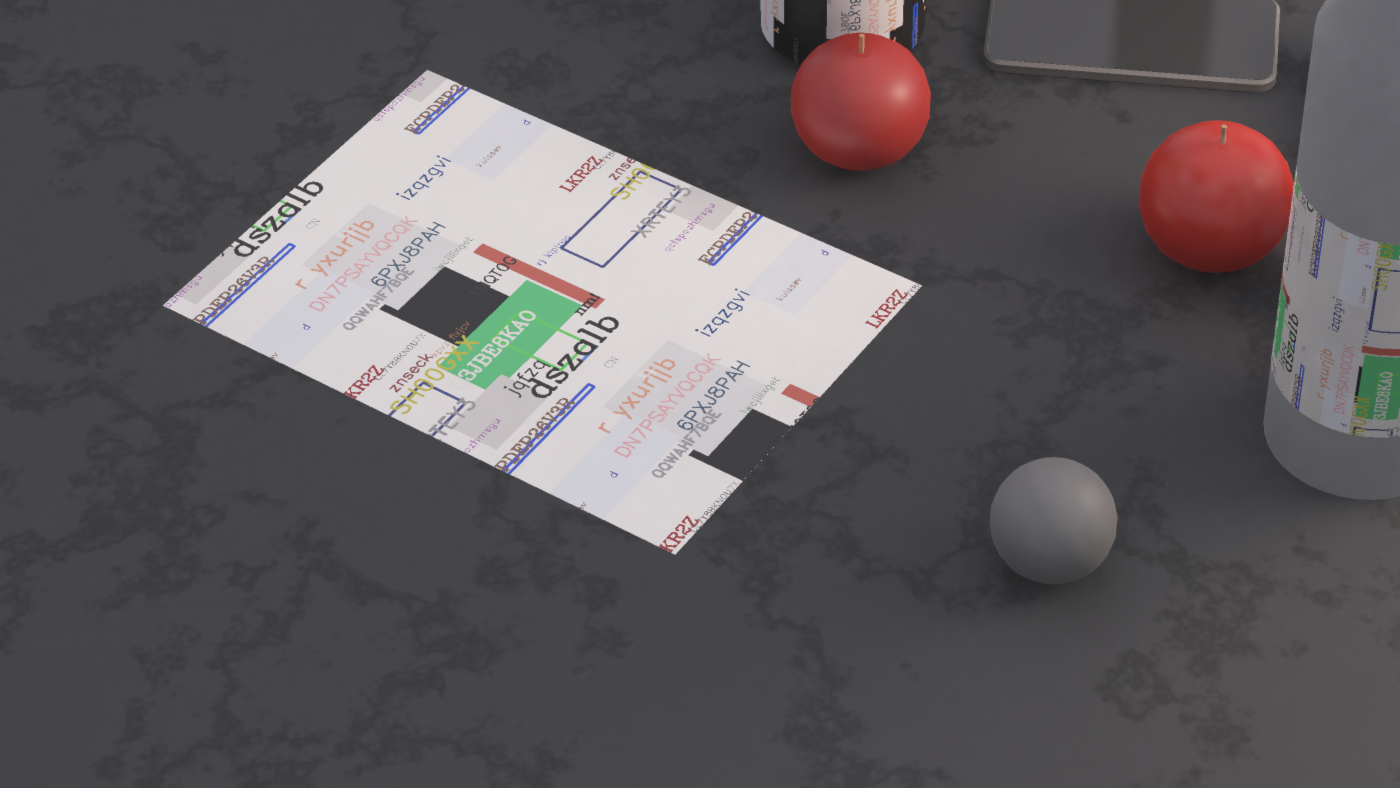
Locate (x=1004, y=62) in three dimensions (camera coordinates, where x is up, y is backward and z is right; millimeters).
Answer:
(169, -1875, 155)

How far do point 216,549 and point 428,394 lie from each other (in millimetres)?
132

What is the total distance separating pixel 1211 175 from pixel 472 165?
369 millimetres

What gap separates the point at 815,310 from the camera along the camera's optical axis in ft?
5.765

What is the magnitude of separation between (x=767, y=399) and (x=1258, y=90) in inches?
13.02

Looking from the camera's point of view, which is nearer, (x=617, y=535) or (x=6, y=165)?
(x=617, y=535)

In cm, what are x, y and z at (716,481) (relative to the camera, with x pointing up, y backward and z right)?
(-4.0, -167.8, 0.8)

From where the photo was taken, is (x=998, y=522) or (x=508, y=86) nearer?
(x=998, y=522)

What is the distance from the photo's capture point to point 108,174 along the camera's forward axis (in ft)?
6.022

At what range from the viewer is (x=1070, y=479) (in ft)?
5.245

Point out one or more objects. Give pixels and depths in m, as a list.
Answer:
- ball (1053, 520): 1.591 m

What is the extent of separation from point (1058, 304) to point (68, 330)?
1.547ft

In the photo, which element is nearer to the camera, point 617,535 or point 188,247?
point 617,535

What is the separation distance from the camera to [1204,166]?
5.670 ft

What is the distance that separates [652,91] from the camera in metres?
1.875

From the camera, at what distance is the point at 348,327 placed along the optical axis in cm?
175.4

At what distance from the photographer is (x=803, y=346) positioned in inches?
68.49

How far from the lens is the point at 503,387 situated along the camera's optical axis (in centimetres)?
172.3
